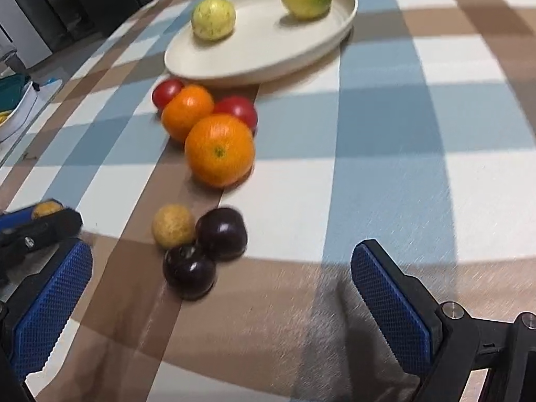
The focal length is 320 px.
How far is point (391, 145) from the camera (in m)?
0.168
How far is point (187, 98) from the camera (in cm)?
21.8
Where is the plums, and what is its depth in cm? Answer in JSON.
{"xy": [189, 271], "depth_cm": 14.1}
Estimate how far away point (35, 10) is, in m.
2.463
